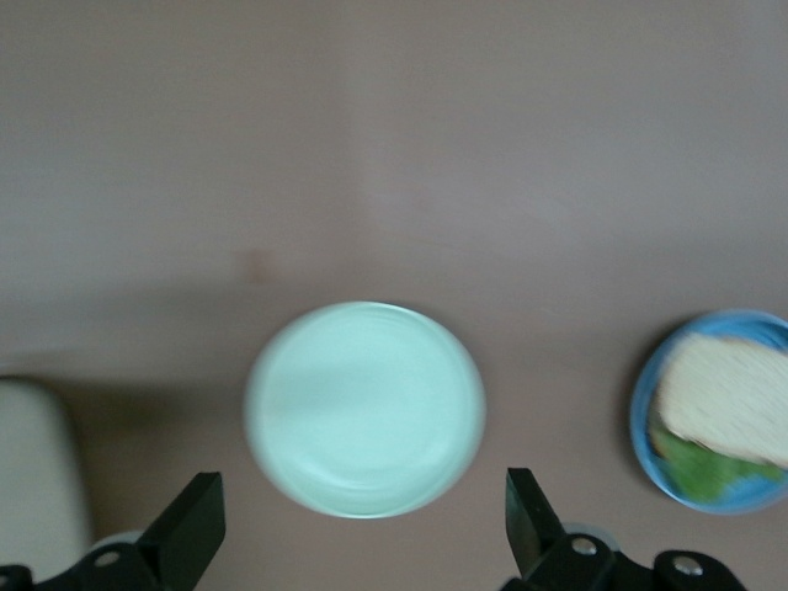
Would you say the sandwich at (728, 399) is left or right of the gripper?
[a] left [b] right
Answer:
b
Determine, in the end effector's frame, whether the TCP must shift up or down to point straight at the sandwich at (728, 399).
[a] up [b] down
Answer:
b
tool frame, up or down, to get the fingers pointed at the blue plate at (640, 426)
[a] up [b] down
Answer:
b
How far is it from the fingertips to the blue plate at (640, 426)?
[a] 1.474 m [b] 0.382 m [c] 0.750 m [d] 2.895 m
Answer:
b
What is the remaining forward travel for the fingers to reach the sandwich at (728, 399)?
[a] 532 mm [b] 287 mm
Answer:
b
